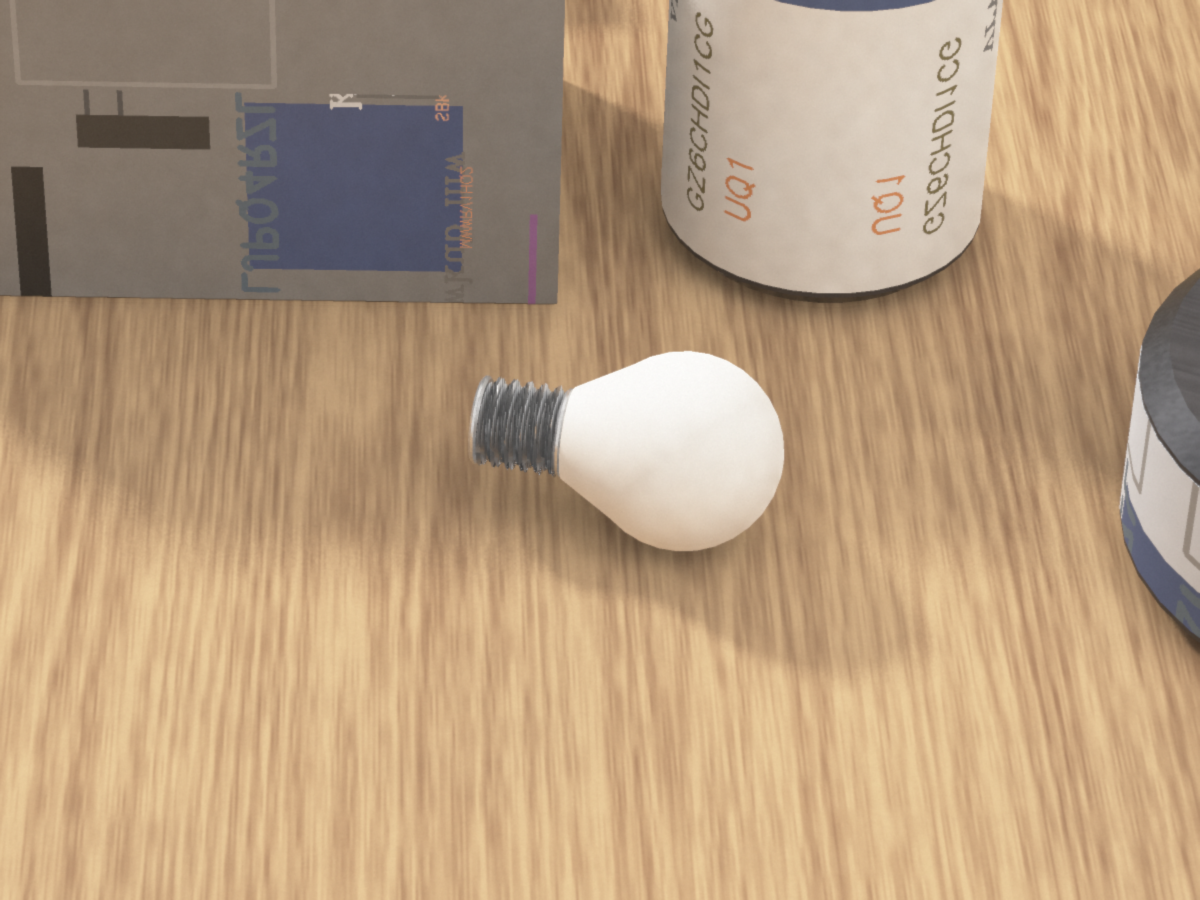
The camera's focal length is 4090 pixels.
(1) So how far away from us is the bulb at x=645, y=445 in this picture?
(A) 22.3 centimetres
(B) 59.6 centimetres
(C) 13.6 centimetres
(D) 36.4 centimetres
Solution: (B)
(2) What's the 3D distance the spot at x=179, y=82 to the bulb at x=645, y=445?
(A) 6.8 centimetres
(B) 9.9 centimetres
Solution: (B)
(3) Camera distance of the spot at x=800, y=589?
(A) 60.8 centimetres
(B) 90.1 centimetres
Solution: (A)
(4) Can you tell how far the spot at x=607, y=379 is from the camera?
(A) 60.7 centimetres
(B) 28.5 centimetres
(C) 128.9 centimetres
(D) 13.4 centimetres
Solution: (A)
(5) distance from camera to the spot at x=179, y=82?
(A) 99.4 centimetres
(B) 244.5 centimetres
(C) 63.3 centimetres
(D) 155.8 centimetres
Solution: (C)
(6) Where along the depth axis is the spot at x=762, y=29, counting from the camera?
(A) 119.9 centimetres
(B) 63.1 centimetres
Solution: (B)
